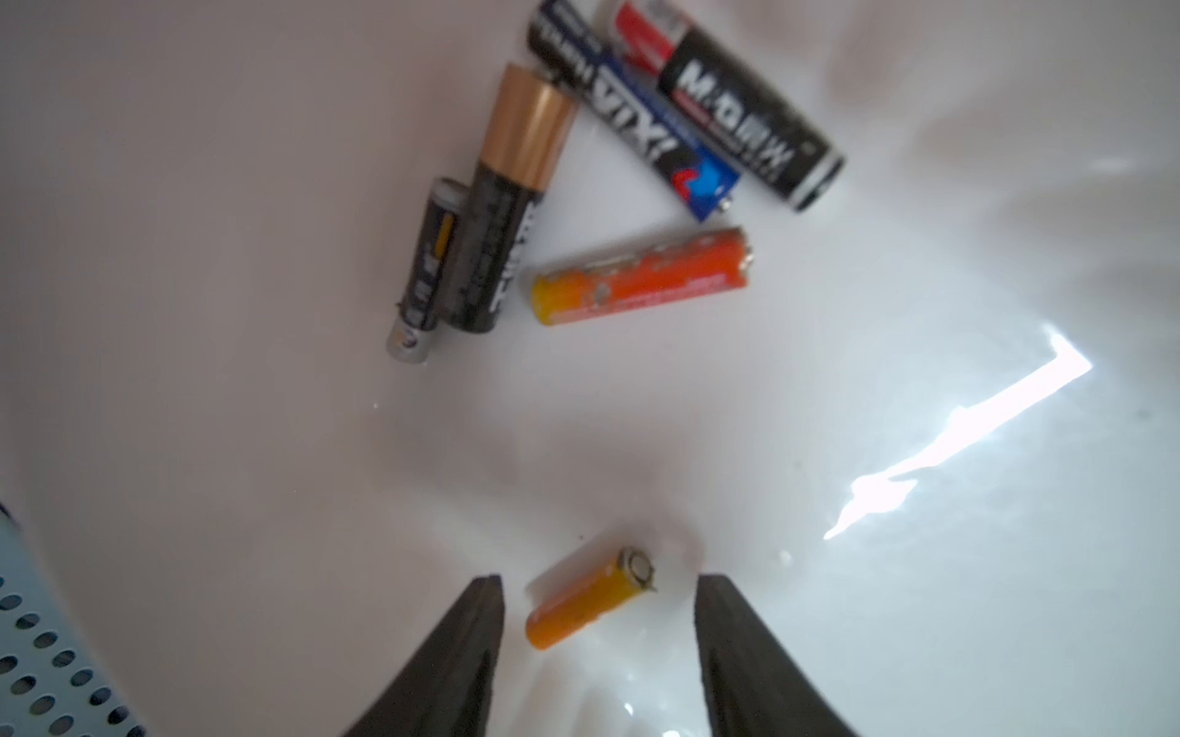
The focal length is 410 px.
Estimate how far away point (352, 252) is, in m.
0.108
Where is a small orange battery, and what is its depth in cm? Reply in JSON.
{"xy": [694, 267], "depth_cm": 7.5}
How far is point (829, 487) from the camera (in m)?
0.085
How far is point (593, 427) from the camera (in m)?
0.097
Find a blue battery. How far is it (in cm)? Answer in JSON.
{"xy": [584, 62], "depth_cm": 7.2}
